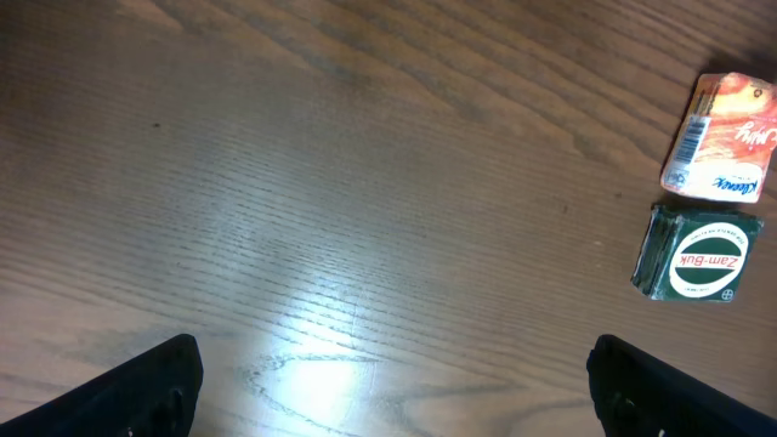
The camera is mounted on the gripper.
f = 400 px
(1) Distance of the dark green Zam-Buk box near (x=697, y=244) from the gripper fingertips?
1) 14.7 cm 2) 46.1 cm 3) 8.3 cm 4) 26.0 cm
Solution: 4)
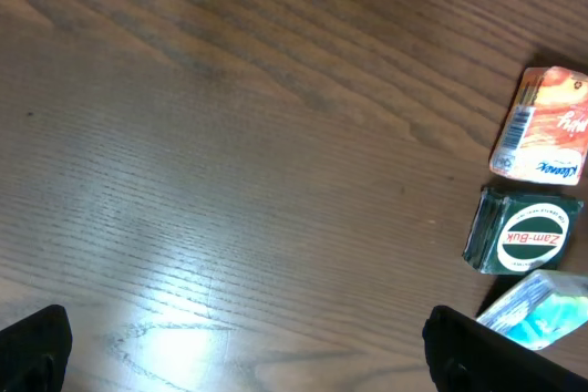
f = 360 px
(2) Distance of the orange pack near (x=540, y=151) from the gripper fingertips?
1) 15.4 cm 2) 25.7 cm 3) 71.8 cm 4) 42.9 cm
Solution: 2)
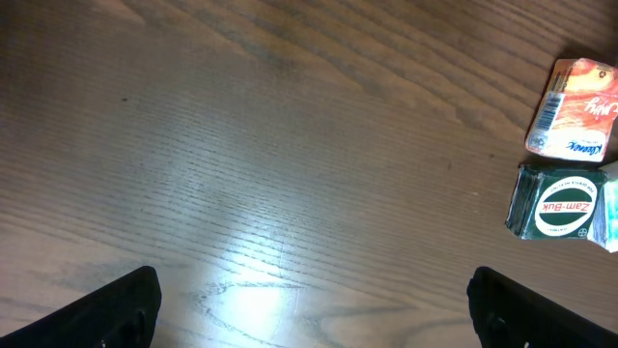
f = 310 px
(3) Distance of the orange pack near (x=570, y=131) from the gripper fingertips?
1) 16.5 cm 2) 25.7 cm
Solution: 2)
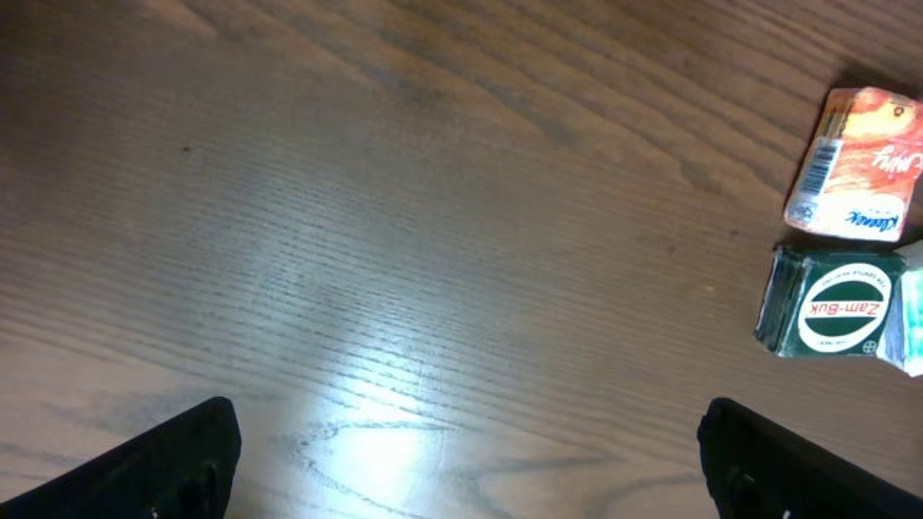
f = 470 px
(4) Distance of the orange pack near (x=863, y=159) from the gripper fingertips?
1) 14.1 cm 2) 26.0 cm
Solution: 2)
